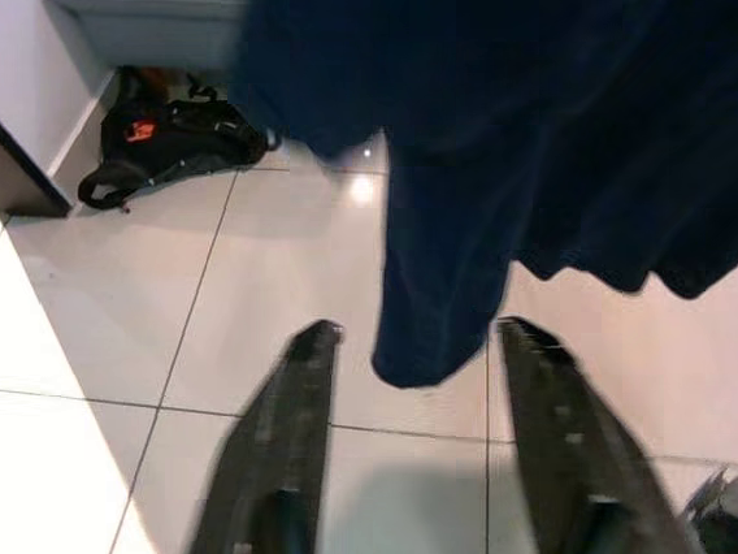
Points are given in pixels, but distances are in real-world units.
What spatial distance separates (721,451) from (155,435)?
919 mm

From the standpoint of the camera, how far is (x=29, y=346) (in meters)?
0.96

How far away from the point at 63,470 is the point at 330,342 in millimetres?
955

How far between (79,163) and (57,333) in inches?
15.35

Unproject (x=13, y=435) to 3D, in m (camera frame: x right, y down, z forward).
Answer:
(-0.600, 0.266, 0.889)

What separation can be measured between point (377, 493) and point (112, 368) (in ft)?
1.69

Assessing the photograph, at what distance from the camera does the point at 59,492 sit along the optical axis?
84.6 centimetres

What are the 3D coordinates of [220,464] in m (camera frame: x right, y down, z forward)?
(-0.022, 0.028, 0.078)

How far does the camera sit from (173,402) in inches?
35.71

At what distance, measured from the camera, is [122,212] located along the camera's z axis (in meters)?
1.11

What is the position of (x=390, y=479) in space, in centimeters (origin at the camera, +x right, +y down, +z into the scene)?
(3.5, 32.4, 84.3)

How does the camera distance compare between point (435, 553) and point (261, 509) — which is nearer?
point (261, 509)

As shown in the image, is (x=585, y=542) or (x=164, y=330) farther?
(x=164, y=330)

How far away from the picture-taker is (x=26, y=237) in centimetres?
109.2

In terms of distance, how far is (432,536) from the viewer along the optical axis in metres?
0.81

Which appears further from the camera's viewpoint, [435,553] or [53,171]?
[53,171]

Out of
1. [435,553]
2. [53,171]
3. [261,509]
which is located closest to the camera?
[261,509]

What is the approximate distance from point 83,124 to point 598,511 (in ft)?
4.31

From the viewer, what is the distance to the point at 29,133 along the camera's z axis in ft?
3.30

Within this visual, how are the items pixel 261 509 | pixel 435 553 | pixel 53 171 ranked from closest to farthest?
pixel 261 509 → pixel 435 553 → pixel 53 171

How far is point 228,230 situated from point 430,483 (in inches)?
24.56

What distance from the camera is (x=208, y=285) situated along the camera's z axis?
101.4 cm

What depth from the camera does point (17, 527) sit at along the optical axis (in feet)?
2.70
